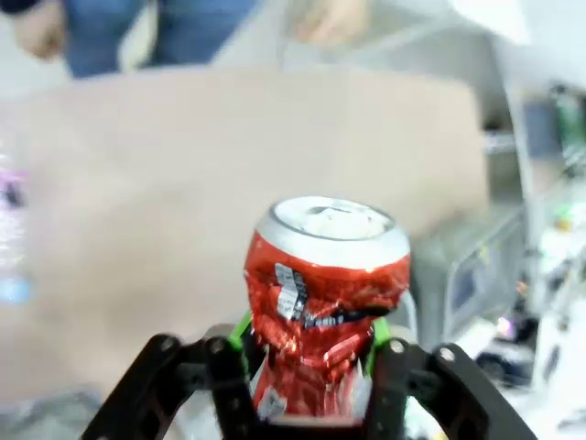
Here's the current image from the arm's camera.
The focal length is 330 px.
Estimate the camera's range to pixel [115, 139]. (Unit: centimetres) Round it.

Pixel [115, 139] sits about 29 centimetres away.

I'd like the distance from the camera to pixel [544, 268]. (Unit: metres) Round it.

Estimated at 1.29 metres.

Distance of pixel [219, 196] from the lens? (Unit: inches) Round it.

I'd say 14 inches.

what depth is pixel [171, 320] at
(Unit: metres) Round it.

It's 0.33 metres away.

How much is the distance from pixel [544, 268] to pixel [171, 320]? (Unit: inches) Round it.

That's roughly 66 inches.

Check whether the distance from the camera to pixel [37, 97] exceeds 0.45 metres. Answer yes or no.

No.

